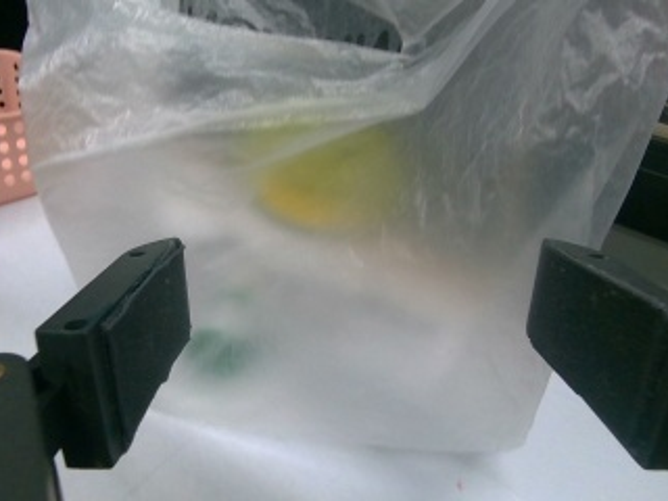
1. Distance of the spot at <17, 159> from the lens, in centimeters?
approximately 39.3 centimeters
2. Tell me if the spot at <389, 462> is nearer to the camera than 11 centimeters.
no
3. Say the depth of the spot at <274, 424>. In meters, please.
approximately 0.256 meters
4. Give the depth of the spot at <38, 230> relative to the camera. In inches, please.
approximately 14.9 inches
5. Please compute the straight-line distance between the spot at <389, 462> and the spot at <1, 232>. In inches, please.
approximately 13.9 inches
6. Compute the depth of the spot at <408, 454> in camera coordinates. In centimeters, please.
approximately 26.4 centimeters
